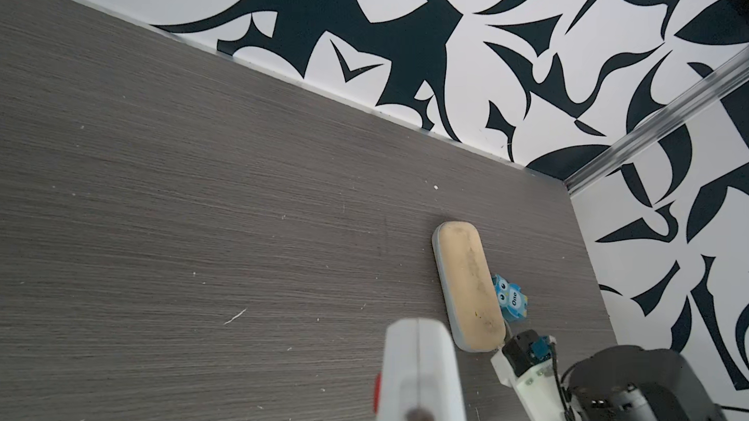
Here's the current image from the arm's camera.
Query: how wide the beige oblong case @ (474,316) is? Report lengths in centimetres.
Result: About 7.3 cm.
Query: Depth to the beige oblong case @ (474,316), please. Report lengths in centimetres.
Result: About 46.0 cm.
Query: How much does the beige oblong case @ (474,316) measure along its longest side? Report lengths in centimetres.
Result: About 17.6 cm.
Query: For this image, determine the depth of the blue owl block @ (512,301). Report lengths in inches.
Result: About 21.6 in.
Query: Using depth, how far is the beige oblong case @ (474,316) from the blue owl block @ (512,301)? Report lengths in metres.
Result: About 0.116 m.
